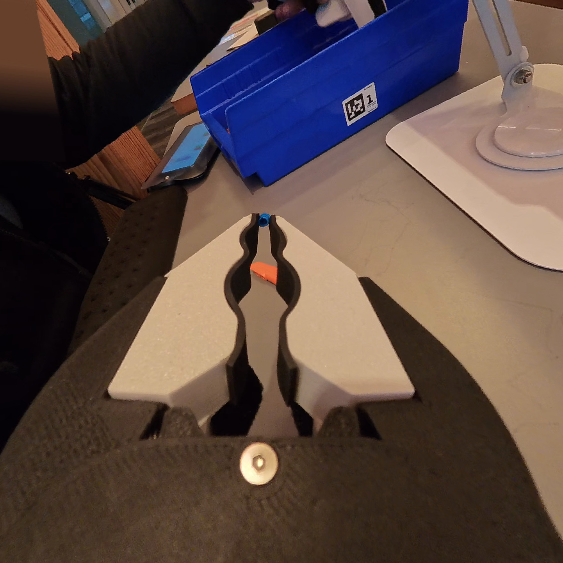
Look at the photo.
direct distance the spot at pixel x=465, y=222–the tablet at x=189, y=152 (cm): 39.0
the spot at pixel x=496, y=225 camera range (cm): 22.1
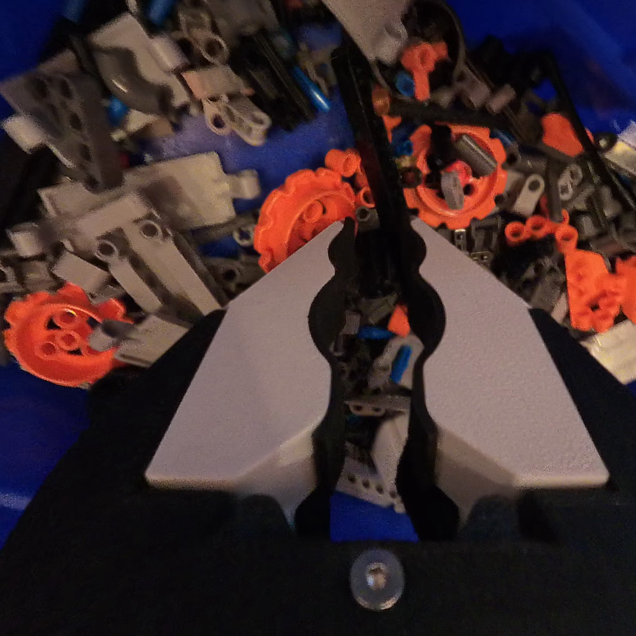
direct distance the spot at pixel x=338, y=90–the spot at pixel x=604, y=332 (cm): 15.1
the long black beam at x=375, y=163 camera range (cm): 12.7
